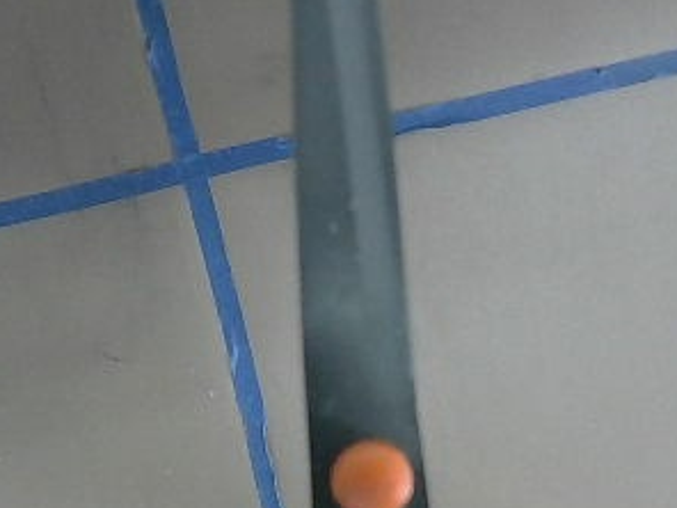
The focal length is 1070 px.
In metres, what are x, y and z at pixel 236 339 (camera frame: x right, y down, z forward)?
(-0.043, 0.036, 0.447)

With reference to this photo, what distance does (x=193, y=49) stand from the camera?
0.426 m

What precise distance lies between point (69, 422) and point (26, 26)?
0.162 meters

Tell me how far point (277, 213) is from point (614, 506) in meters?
0.199

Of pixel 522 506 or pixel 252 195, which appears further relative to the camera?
pixel 522 506

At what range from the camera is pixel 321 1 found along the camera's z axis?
0.136 metres

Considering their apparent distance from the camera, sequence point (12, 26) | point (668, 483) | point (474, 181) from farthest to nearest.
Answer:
point (668, 483) → point (474, 181) → point (12, 26)

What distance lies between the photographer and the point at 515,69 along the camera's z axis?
43.9 cm

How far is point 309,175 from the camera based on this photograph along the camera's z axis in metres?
0.137

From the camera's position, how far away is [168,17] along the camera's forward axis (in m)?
0.423

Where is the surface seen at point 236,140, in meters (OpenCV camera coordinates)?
(-0.041, -0.045, 0.433)

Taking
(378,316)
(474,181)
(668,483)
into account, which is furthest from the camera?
(668,483)

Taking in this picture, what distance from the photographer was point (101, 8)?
421 mm

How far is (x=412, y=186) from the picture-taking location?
17.44 inches

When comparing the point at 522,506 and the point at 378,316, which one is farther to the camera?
the point at 522,506

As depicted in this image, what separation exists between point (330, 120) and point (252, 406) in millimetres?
329

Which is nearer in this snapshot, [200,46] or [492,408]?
[200,46]

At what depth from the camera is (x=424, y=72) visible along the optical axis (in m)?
0.436

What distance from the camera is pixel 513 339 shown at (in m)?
0.458

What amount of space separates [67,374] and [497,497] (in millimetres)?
195

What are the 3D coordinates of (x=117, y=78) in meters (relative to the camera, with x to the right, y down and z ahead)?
(-0.087, -0.069, 0.425)

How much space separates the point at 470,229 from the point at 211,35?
130 mm

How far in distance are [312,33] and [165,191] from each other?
0.305m
